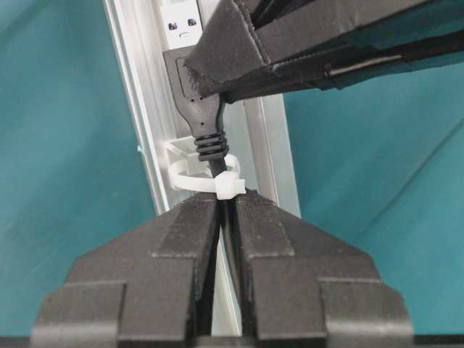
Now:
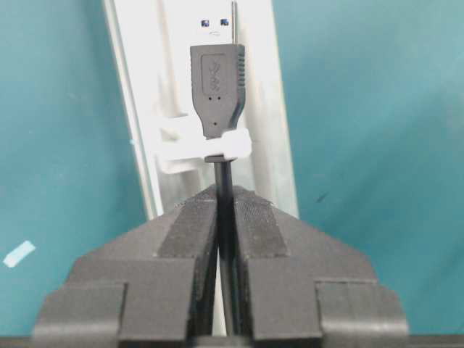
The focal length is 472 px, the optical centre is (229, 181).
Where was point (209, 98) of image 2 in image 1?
moved
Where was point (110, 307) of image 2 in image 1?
on the gripper
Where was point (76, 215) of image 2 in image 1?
out of view
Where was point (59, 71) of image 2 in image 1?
out of view
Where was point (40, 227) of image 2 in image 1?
out of view
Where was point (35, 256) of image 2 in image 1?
out of view
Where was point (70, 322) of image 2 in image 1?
on the gripper
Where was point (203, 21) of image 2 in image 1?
moved
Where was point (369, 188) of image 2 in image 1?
out of view
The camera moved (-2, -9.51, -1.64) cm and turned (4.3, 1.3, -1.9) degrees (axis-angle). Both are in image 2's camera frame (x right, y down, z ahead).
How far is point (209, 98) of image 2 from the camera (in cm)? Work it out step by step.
In image 1: it moved, so can't triangulate
Estimated depth ≈ 12.0 cm
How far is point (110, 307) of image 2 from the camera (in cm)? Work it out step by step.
In image 1: it moves with the camera, so can't triangulate
Estimated depth ≈ 7.9 cm
